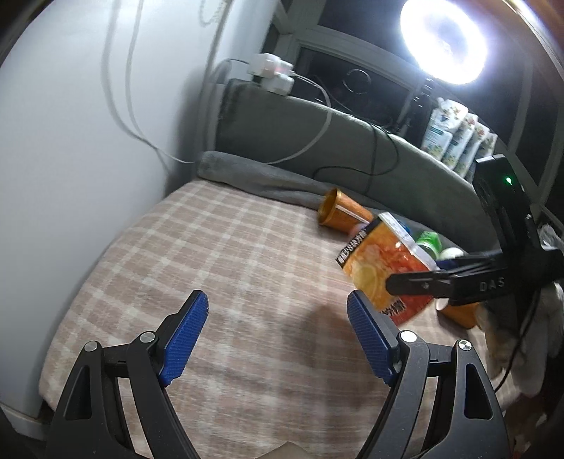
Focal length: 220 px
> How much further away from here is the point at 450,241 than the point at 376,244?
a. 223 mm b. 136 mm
a.
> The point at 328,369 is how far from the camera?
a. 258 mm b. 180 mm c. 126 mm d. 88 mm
b.
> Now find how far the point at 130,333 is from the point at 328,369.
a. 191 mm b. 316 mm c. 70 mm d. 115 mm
a.
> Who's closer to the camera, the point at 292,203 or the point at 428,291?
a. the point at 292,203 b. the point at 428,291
b.
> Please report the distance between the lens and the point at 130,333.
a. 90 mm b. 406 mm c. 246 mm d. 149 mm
d.
